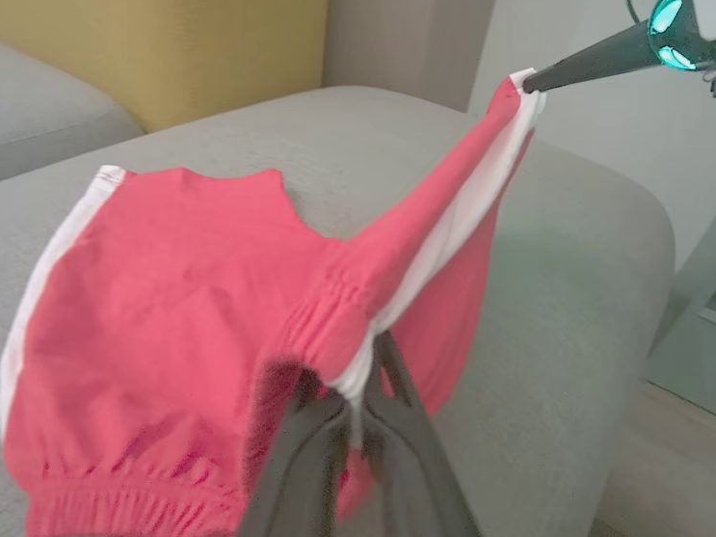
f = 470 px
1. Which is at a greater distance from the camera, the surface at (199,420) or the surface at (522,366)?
surface at (522,366)
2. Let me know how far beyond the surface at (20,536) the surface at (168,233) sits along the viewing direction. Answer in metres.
0.148
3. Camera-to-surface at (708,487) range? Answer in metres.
0.645
